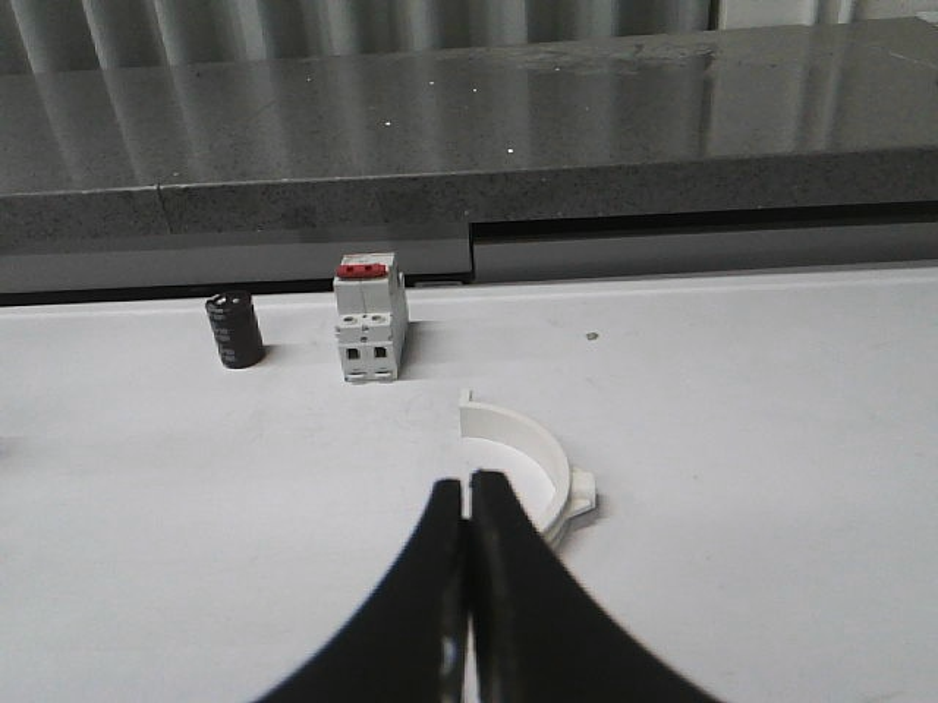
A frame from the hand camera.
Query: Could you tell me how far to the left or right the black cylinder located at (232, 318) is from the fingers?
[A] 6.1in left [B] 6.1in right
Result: [A]
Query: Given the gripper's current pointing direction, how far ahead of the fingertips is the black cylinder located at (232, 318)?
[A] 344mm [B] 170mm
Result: [A]
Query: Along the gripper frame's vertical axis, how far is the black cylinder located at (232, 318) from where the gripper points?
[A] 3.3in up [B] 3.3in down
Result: [B]
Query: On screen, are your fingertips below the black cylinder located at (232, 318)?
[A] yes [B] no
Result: [A]
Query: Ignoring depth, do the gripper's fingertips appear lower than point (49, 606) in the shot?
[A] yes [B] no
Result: [B]
